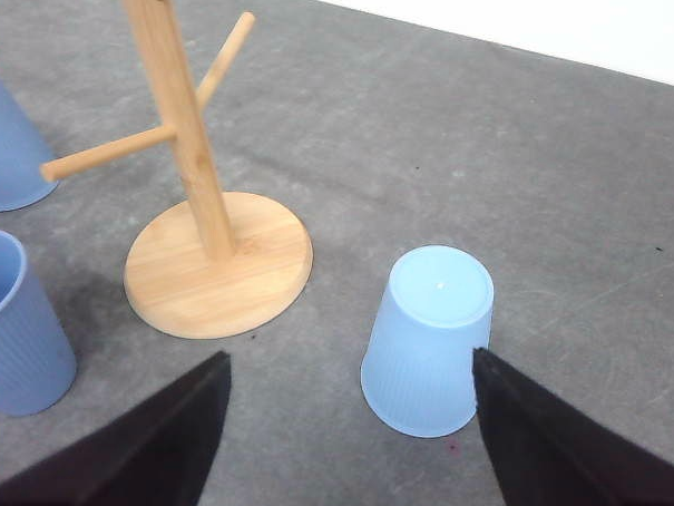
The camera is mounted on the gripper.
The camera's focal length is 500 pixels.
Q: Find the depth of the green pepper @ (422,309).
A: can't see any green pepper
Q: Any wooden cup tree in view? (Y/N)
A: Y
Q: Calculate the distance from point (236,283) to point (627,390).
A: approximately 29.2 centimeters
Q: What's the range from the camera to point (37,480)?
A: approximately 7.3 centimeters
